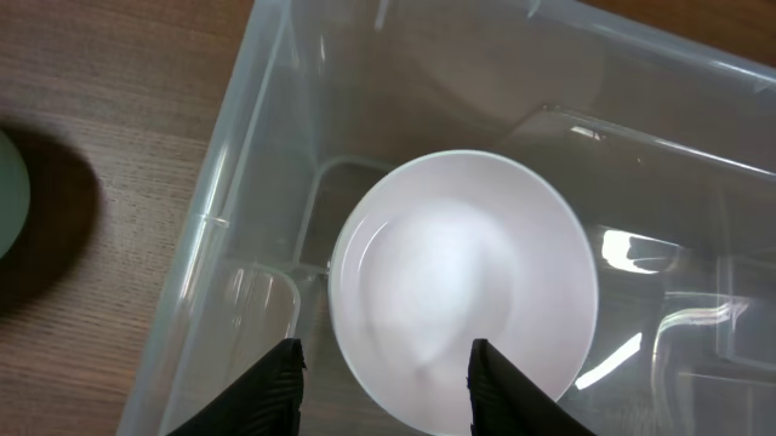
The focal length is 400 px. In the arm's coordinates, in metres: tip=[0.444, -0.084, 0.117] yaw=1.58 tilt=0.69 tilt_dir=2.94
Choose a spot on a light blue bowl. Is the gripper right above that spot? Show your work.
Light blue bowl: at (20, 181)
Where the gripper would land: (356, 336)
Error right in the picture: about -0.159 m
Error up in the picture: about 0.068 m
Picture right, in the arm's axes = (cos(yaw), sin(yaw)) = (cos(1.58), sin(1.58)) = (-0.009, 1.000)
Picture up, in the arm's axes = (-sin(yaw), cos(yaw)) = (-1.000, -0.009)
Move = error right * picture right + error up * picture up = -0.159 * (-0.009, 1.000) + 0.068 * (-1.000, -0.009) = (-0.067, -0.160) m
New position = tip + move = (0.444, -0.084) + (-0.067, -0.160) = (0.377, -0.244) m
Length of the move = sqrt((-0.067)^2 + (-0.160)^2) = 0.173 m
Lined up (within 0.02 m)? 0.173 >= 0.02, so no
